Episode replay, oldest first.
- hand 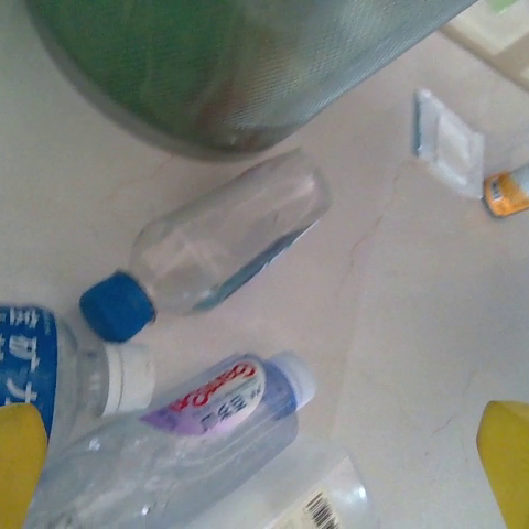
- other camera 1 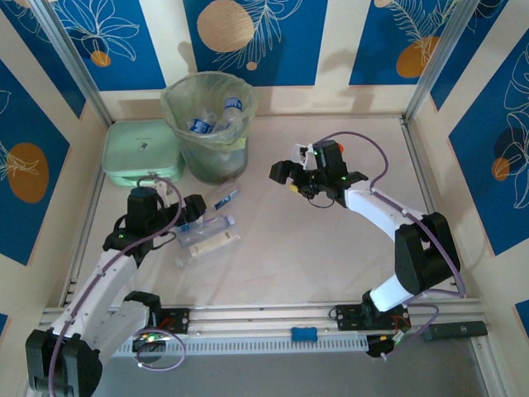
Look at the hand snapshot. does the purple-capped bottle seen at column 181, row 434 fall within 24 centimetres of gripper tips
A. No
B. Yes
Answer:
B.
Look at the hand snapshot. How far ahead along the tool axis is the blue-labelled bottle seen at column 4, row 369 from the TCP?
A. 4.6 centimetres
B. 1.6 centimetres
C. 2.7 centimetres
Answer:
A.
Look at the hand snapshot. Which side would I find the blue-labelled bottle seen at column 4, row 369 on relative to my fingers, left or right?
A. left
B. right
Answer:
A.
